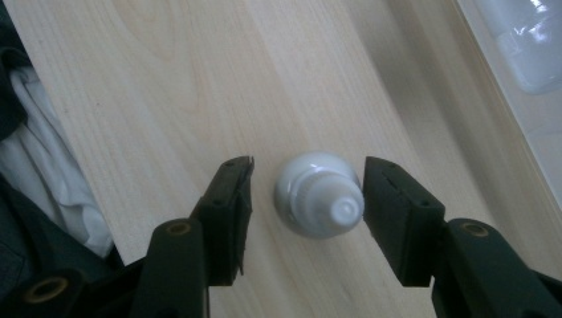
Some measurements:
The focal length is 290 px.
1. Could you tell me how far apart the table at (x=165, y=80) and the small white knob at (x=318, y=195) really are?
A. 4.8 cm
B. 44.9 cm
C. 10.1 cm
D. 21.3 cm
C. 10.1 cm
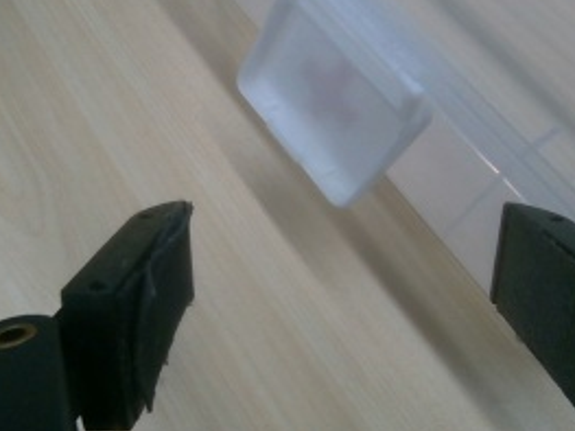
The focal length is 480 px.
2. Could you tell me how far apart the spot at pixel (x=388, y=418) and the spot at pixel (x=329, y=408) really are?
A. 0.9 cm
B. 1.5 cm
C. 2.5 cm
C. 2.5 cm
